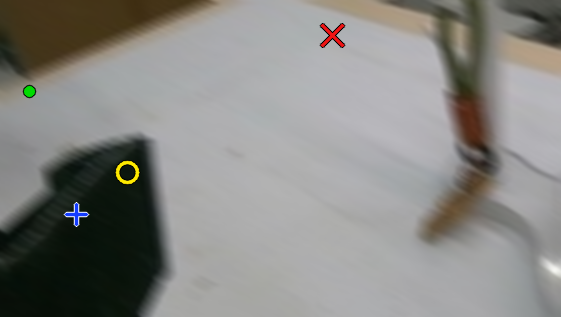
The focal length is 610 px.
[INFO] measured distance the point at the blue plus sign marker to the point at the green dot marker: 27 inches
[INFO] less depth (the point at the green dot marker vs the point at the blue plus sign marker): the point at the blue plus sign marker
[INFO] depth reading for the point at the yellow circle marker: 3 inches
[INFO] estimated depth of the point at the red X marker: 27 inches
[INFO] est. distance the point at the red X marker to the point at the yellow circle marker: 24 inches
